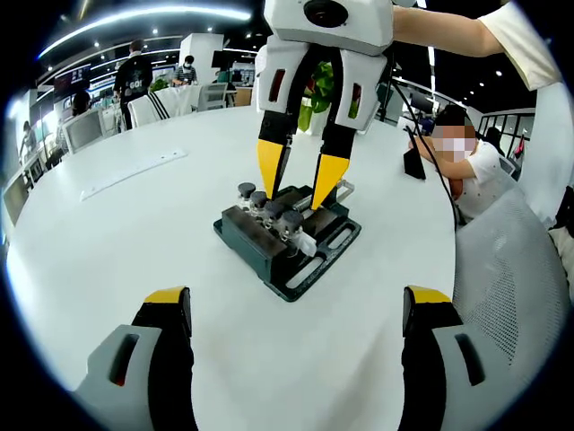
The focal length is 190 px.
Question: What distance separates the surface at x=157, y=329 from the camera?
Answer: 5.5cm

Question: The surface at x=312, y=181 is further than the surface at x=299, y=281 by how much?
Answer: 17.6cm

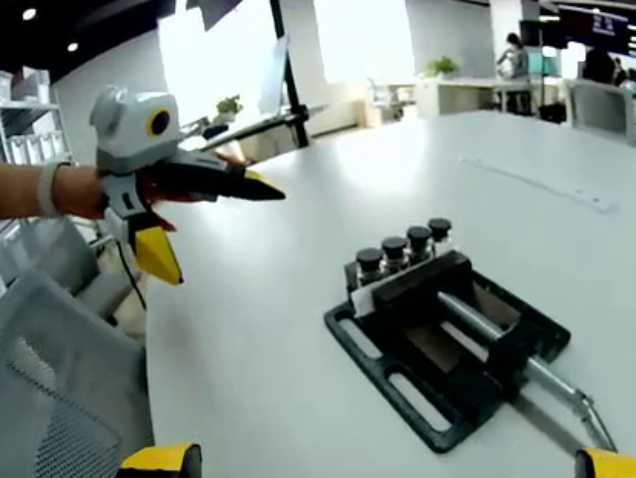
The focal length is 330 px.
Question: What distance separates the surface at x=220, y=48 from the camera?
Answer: 365.1cm

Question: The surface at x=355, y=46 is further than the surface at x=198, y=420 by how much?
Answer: 397.9cm

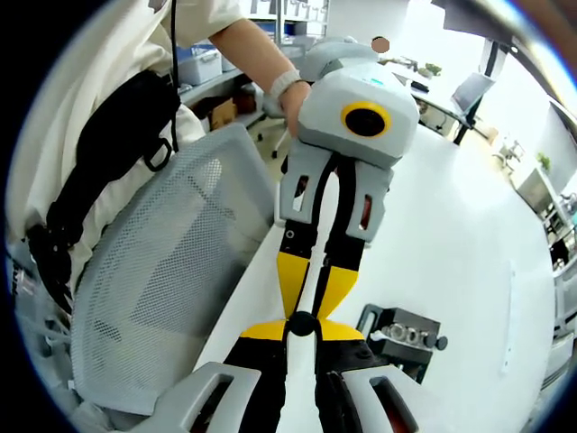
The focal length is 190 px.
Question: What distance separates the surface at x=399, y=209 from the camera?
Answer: 32.5cm

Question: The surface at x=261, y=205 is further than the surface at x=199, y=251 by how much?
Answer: 5.6cm

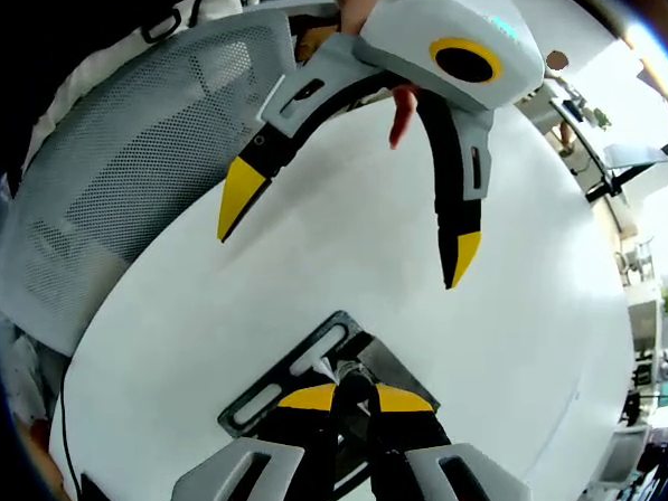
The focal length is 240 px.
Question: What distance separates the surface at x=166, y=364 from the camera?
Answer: 16.0cm

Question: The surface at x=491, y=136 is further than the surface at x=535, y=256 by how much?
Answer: 6.7cm

